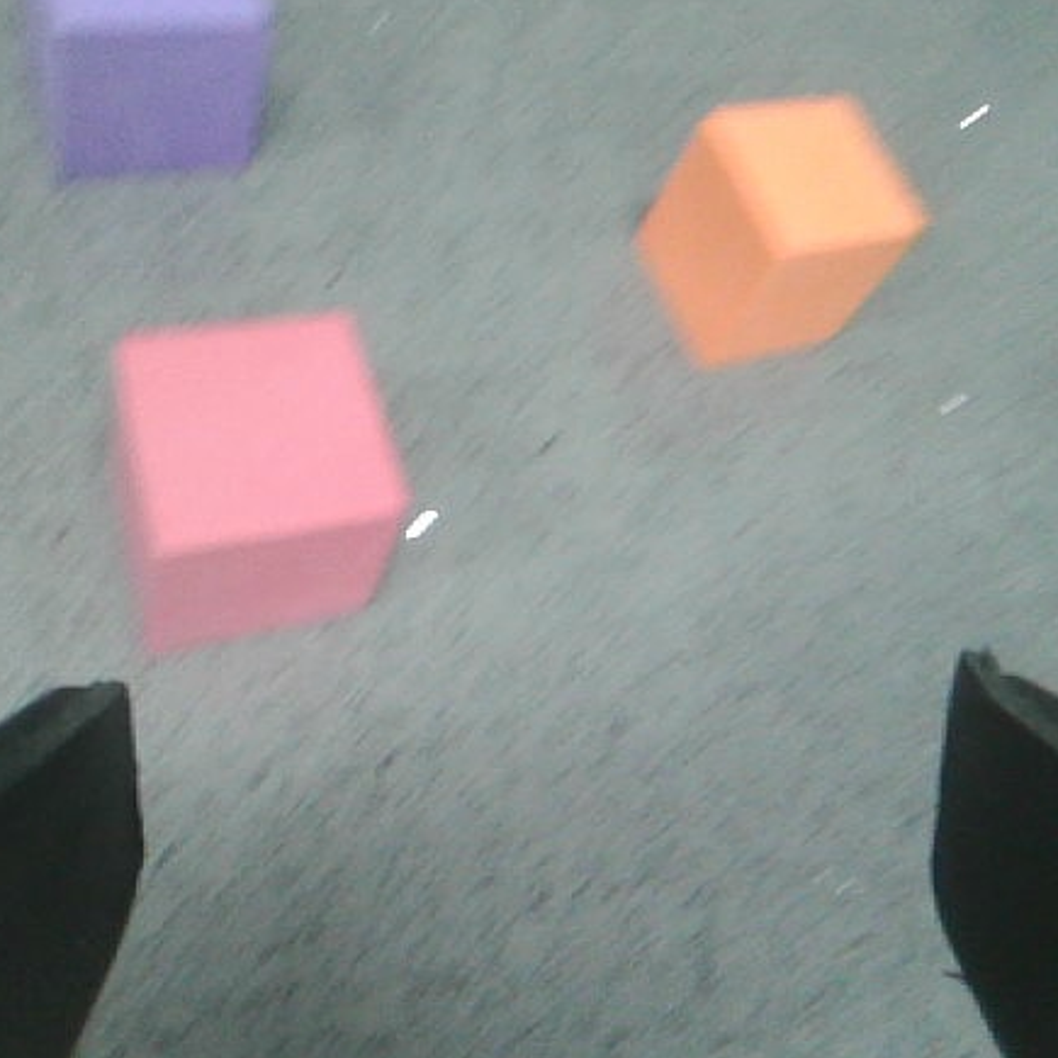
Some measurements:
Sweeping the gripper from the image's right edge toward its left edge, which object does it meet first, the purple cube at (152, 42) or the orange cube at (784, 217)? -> the orange cube
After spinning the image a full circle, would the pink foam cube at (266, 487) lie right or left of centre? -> left
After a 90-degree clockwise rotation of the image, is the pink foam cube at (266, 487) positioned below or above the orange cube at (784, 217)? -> above
